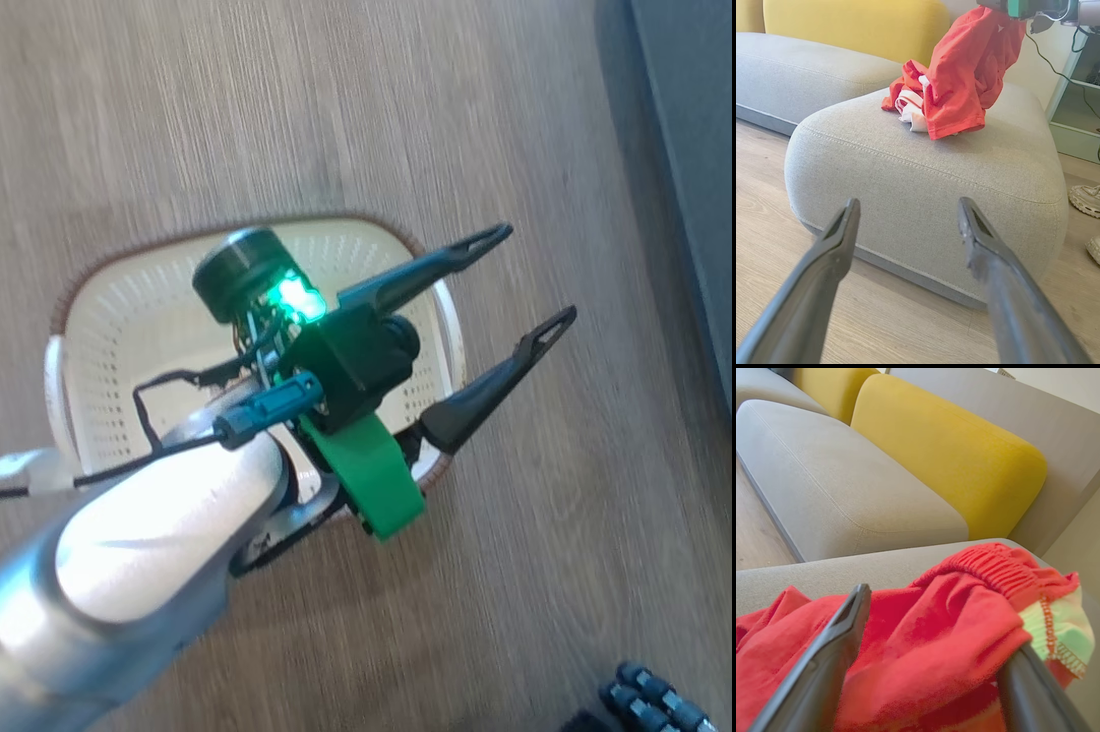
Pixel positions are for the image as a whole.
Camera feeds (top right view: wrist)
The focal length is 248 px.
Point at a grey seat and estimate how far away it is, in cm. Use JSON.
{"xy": [921, 177], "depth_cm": 41.8}
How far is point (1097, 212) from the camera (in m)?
0.955
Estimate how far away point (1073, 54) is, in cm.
134.8
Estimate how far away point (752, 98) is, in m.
1.048
